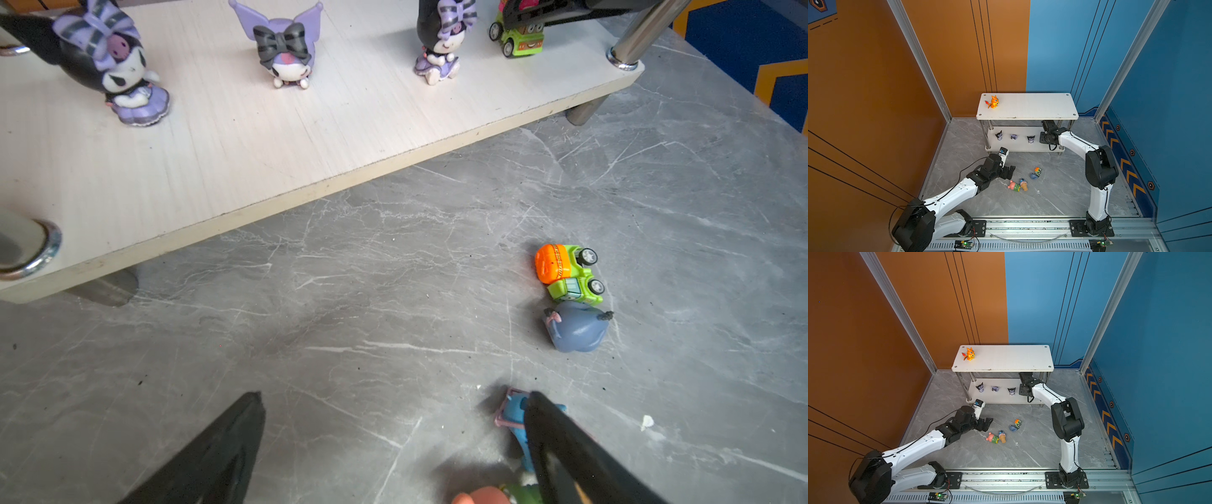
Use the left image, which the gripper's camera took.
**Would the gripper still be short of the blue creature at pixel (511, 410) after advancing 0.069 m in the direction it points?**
No

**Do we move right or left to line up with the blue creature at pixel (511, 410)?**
Right

